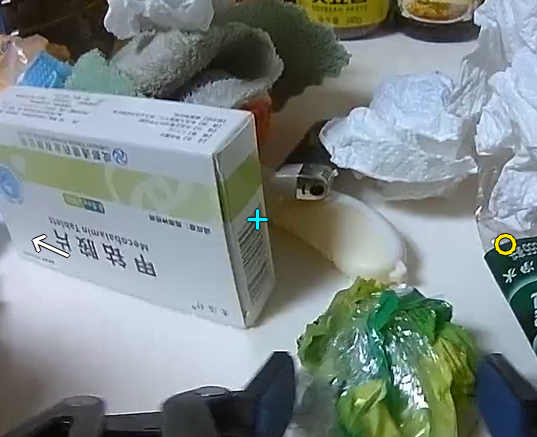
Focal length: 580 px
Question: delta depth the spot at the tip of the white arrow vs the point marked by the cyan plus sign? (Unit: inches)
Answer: 1.7

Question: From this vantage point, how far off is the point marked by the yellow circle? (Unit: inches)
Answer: 6.9

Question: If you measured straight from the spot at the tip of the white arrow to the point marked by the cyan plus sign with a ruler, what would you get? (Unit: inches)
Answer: 4.1

